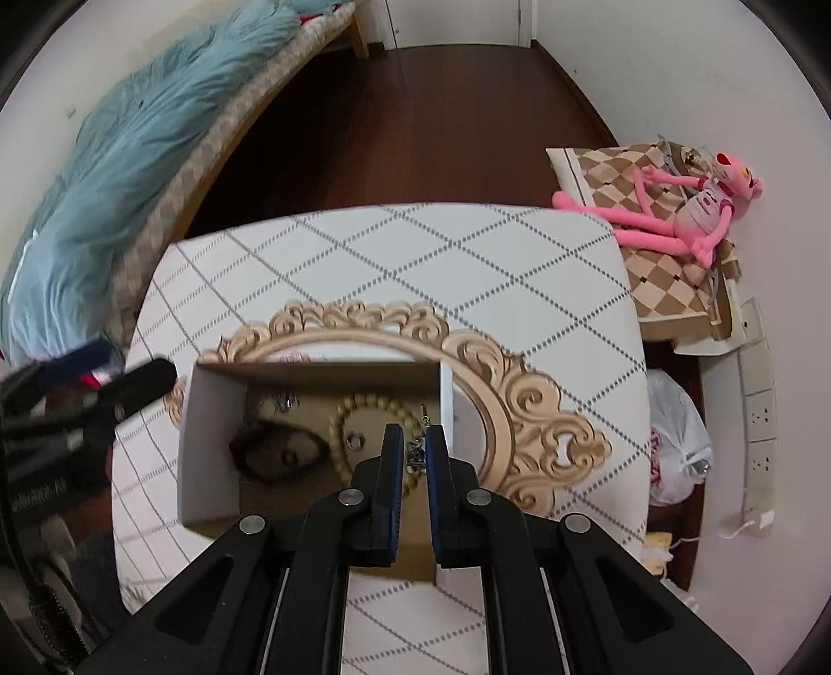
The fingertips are 10 cm off the tabletop.
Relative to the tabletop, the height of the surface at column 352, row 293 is 0 cm.
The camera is 23 cm above the tabletop.
